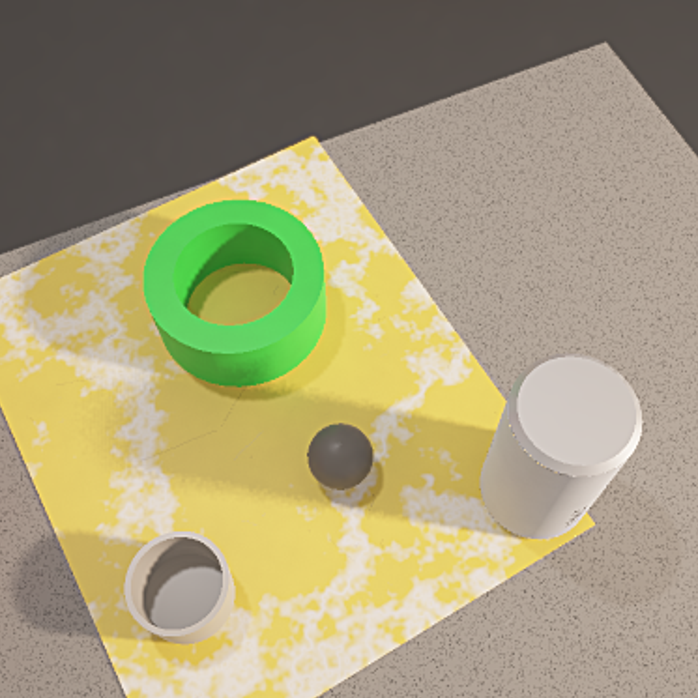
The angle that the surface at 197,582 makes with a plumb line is 90 degrees.
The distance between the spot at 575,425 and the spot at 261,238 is 10.1 inches.
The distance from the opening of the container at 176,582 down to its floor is 1.3 inches.
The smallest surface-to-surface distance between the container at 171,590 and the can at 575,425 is 6.1 inches.
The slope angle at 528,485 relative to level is 90 degrees.
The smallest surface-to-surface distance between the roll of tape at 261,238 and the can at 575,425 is 5.3 inches.
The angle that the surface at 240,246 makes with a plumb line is 0 degrees.
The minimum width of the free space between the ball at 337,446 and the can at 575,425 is 2.6 inches.
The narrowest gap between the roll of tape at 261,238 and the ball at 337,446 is 2.1 inches.
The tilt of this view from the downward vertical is 27 degrees.
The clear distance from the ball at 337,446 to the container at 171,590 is 2.8 inches.
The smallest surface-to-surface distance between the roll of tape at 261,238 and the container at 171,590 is 4.2 inches.
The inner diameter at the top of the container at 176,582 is 2.0 inches.
